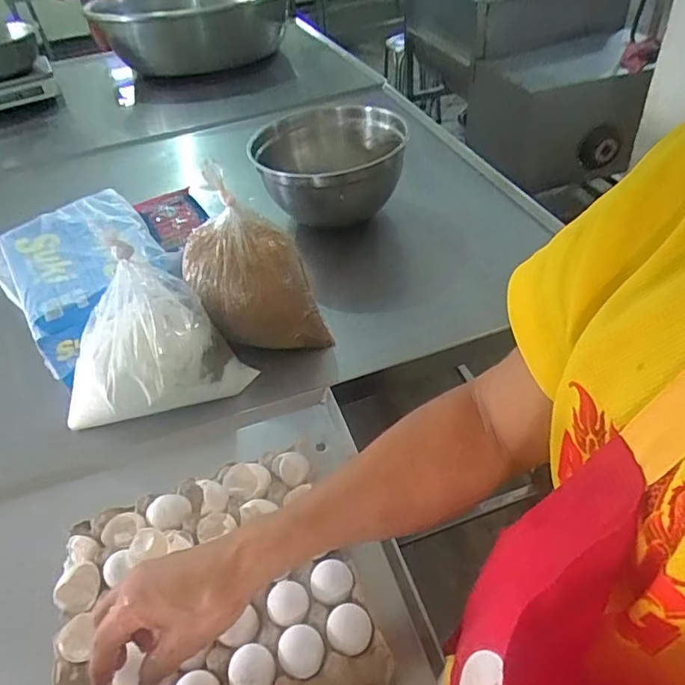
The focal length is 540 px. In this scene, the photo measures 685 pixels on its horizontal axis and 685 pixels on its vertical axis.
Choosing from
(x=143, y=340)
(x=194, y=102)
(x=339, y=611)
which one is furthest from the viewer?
(x=194, y=102)

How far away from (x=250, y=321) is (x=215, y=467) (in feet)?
0.708

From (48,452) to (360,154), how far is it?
882mm

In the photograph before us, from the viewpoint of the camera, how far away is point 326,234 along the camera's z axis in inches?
42.07

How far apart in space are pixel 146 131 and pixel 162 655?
1.472m

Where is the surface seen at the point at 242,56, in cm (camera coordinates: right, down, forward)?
(-38.1, -109.0, 205.8)

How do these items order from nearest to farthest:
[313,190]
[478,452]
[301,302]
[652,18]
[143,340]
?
[478,452], [143,340], [301,302], [313,190], [652,18]

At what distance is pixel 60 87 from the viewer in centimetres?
165.2

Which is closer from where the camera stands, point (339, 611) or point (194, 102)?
point (339, 611)

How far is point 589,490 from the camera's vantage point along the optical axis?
0.773ft

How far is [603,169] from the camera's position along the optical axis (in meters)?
2.204

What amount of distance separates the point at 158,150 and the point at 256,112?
31.3 cm

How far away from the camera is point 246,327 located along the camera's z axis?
80.7 centimetres

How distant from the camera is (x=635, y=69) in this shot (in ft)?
6.952

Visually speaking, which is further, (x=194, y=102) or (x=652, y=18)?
(x=652, y=18)

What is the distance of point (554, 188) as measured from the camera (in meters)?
2.389

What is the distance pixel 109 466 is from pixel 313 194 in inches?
22.95

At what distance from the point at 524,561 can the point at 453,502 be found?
13.5 cm

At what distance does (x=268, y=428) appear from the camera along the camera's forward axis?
0.761m

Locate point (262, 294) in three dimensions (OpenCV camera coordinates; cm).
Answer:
(-11.7, -7.1, 79.4)

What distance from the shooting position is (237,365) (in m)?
0.813

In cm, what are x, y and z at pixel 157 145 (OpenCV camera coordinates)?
(-52.6, -56.0, 153.4)

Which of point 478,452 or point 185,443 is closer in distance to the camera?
point 478,452
